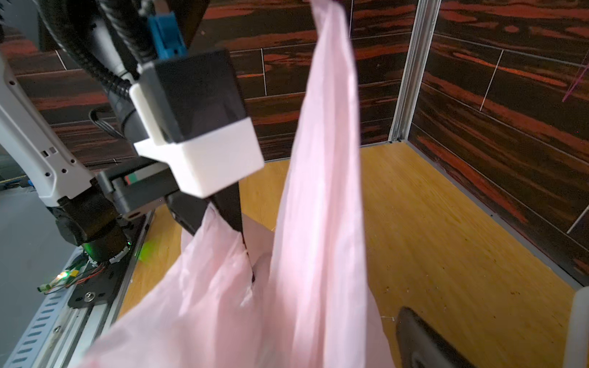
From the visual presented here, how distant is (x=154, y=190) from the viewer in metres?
0.139

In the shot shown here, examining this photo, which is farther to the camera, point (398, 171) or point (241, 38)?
point (398, 171)

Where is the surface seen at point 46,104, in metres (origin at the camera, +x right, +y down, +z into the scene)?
(-0.609, -0.183, 0.566)

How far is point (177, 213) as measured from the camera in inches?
5.72

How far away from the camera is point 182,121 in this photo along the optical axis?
8.0cm

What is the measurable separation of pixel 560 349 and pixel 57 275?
2.569ft

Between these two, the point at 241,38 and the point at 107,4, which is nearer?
the point at 107,4

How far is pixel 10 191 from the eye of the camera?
0.620 meters

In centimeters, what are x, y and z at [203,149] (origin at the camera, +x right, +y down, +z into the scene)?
(-3.2, -1.2, 8.5)

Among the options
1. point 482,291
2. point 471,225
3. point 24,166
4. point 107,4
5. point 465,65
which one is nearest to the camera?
point 107,4

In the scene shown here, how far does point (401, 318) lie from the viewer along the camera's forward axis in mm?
98

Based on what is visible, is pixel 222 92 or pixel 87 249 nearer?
pixel 222 92

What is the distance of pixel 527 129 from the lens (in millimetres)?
449

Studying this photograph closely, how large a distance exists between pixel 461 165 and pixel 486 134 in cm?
9.5

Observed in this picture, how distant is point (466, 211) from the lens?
1.710 feet

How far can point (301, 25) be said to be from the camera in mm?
594

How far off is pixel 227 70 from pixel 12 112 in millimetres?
396

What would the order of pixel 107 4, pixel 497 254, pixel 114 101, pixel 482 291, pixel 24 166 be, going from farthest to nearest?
pixel 497 254
pixel 482 291
pixel 24 166
pixel 114 101
pixel 107 4

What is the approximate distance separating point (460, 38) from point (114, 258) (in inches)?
32.72

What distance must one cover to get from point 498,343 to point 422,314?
9.0cm

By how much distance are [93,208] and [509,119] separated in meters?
0.748

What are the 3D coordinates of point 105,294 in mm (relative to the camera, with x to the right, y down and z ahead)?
(-315, 172, 389)

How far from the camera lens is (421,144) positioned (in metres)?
0.737
